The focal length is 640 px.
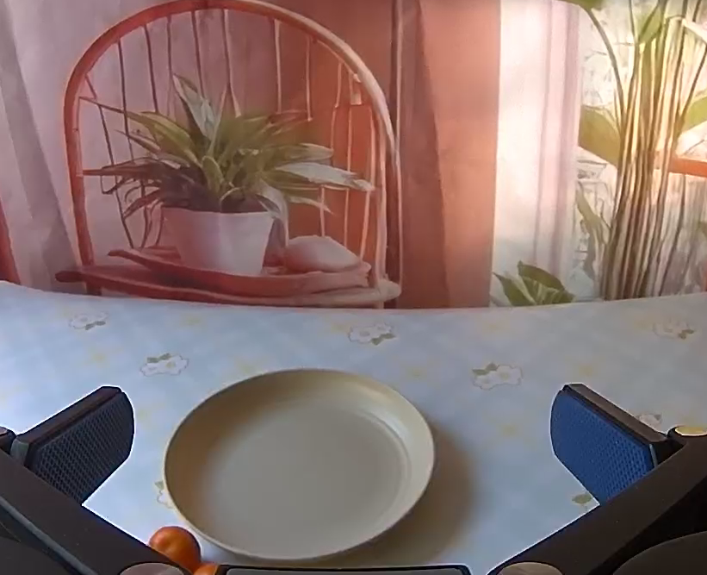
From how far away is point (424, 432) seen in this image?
1.521 feet

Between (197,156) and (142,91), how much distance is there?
9.9 cm

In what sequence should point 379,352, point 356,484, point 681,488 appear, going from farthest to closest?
point 379,352, point 356,484, point 681,488

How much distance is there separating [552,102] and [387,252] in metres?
0.257

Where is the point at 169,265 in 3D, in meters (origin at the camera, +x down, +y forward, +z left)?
(-0.027, 0.796, 0.234)

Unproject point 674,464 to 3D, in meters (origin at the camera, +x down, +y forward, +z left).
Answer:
(0.026, 0.081, -0.045)

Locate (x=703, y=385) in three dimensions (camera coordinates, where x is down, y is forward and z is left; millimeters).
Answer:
(93, 514, -314)

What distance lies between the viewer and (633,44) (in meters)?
0.602

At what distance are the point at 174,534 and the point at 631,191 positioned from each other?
1.946 ft

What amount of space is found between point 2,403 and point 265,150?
0.389 meters

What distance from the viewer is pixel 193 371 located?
58.5 cm

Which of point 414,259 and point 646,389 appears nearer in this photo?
point 646,389

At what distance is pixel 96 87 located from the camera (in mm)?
680

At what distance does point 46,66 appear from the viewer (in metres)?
0.671

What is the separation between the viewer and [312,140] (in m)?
0.688

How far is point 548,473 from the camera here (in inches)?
17.71

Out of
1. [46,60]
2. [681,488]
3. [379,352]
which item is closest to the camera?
[681,488]

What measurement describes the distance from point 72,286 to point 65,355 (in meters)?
0.256

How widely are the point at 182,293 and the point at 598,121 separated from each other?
548mm

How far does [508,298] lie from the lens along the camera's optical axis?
782mm

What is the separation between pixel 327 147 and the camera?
2.268ft

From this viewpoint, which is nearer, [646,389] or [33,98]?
[646,389]

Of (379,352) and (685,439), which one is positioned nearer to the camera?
(685,439)
